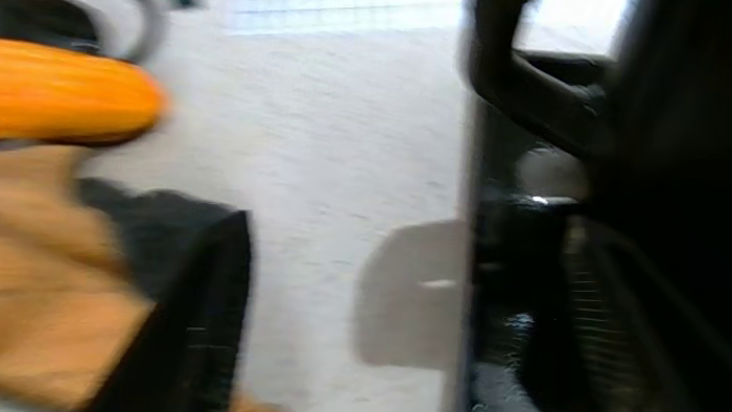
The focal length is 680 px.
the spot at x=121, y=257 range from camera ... 21.8 cm
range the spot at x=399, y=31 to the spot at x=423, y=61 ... 3.1 cm
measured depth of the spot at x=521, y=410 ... 22.8 cm
